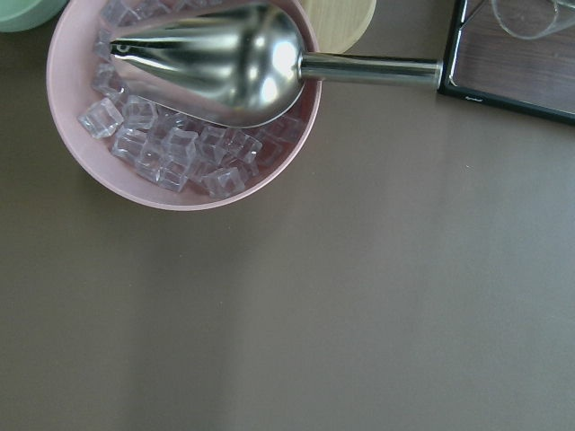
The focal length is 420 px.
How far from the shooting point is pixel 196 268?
38.9 centimetres

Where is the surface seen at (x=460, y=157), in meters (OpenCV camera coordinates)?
(0.166, -0.055, 0.401)

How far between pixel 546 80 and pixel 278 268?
0.316 m

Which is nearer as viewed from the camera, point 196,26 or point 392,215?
point 196,26

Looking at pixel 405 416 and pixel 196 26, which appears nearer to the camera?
pixel 196 26

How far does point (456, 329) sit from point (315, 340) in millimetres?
133

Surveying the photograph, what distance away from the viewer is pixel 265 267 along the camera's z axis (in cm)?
39.1

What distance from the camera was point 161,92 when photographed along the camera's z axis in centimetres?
31.9

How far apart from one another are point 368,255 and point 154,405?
0.792 feet

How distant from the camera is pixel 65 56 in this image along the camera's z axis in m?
0.320

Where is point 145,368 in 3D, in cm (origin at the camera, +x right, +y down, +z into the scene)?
(-13.2, 14.3, 38.3)

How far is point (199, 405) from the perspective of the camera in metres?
0.382

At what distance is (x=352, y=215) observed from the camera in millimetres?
395

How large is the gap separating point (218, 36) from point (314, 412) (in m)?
0.330

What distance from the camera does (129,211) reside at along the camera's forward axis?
1.284 ft

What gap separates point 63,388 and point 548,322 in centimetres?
45.7

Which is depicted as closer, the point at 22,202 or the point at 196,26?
the point at 196,26

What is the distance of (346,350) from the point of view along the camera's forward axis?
1.272 ft

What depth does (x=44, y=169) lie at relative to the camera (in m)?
0.392

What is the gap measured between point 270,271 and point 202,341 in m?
0.090

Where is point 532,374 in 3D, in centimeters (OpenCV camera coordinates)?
(23.0, 15.2, 39.0)
